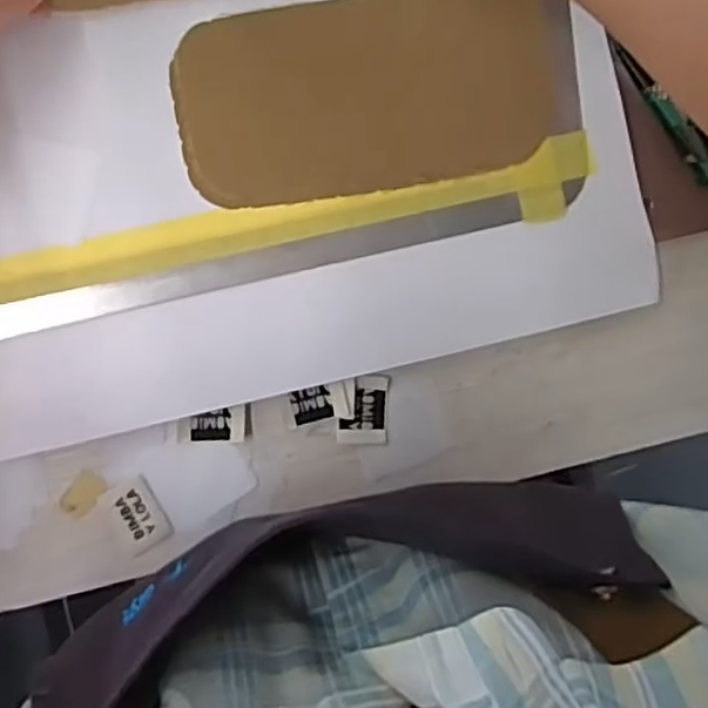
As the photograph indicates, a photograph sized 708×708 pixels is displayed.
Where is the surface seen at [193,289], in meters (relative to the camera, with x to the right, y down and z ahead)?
(-0.085, -0.036, 0.384)

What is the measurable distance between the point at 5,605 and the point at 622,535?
31.5cm

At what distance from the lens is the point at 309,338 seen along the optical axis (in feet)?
1.34

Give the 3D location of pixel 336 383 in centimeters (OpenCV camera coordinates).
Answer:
(-1.0, 1.2, 41.4)

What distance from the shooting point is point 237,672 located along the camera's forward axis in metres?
0.30

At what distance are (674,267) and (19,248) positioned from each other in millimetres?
355

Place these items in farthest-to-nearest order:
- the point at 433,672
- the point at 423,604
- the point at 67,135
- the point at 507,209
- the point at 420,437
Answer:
the point at 420,437, the point at 507,209, the point at 67,135, the point at 423,604, the point at 433,672

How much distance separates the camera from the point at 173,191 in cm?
36.7

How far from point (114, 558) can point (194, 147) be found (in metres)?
0.23

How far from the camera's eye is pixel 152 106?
0.35 meters

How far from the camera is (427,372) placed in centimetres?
42.5

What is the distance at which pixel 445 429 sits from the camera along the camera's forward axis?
43.1 centimetres

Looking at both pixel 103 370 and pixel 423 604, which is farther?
pixel 103 370

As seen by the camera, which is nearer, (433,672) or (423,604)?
(433,672)

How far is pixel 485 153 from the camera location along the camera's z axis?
1.260 feet

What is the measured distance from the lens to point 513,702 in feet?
0.78

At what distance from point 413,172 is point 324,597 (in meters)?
0.21

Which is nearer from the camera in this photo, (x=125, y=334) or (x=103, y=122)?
(x=103, y=122)

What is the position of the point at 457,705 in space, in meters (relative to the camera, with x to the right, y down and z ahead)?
(0.030, 0.102, 0.251)

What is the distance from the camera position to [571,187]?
39.0 centimetres

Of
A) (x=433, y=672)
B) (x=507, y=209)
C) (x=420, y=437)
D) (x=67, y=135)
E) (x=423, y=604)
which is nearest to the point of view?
(x=433, y=672)

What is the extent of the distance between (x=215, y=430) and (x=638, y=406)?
0.24m

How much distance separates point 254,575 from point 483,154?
235 mm
